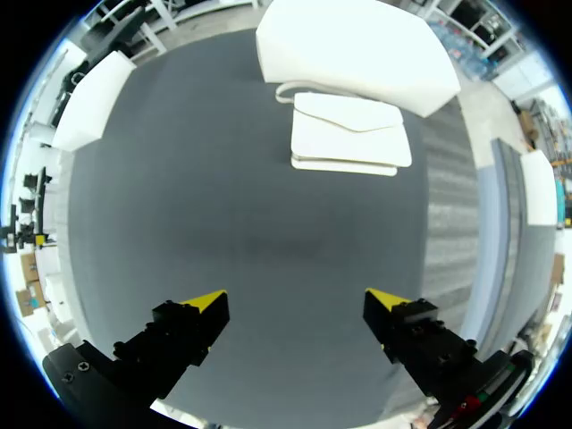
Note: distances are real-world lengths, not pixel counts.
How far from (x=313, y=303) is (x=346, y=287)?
6.6 centimetres

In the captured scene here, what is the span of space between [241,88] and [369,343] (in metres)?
0.610

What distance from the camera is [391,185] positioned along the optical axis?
0.322 metres

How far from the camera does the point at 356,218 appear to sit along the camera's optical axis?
12.67 inches

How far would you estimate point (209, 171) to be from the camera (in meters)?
0.322

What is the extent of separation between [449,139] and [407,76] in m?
0.210

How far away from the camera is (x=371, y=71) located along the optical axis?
0.809ft

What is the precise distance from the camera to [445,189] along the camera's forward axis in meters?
0.323

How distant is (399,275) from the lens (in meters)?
0.321

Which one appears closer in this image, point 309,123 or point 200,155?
point 309,123

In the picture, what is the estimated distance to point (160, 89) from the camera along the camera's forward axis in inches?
12.64

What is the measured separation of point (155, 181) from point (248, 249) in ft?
0.847

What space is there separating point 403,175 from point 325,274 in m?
0.244

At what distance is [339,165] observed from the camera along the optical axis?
0.308 metres

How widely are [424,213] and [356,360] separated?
348 millimetres

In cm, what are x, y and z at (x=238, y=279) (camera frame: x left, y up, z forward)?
(10.3, -10.3, 32.0)

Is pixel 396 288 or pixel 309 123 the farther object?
pixel 396 288

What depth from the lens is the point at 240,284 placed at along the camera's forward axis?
0.320 meters

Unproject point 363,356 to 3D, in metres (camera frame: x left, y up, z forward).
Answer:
(-0.148, -0.294, 0.319)

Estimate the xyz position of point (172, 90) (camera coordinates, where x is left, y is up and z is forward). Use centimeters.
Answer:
(31.7, 33.8, 32.1)

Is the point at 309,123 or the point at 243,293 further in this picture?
the point at 243,293
